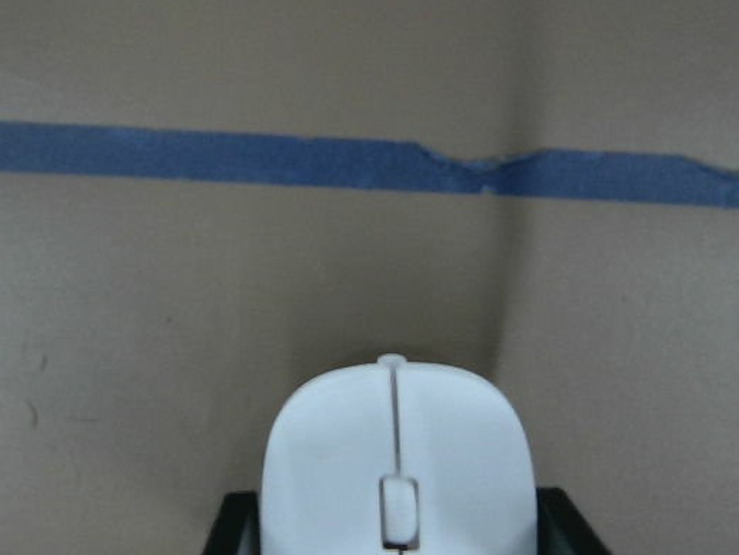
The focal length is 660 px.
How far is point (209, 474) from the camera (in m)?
0.156
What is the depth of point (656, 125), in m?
0.132
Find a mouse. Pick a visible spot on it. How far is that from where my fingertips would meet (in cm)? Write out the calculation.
Where the fingertips would meet: at (391, 521), depth ≈ 16.0 cm
Mouse: at (399, 495), depth ≈ 13.4 cm
Forward = object depth − fingertip depth = 13.4 − 16.0 = -2.6 cm
Right of the fingertips ≈ 0.0 cm
Down from the fingertips ≈ -1.5 cm
Straight-line distance = √(forward² + right² + down²) = √((-2.6)² + 0.0² + (-1.5)²) = 3.0 cm
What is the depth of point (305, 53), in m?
0.129
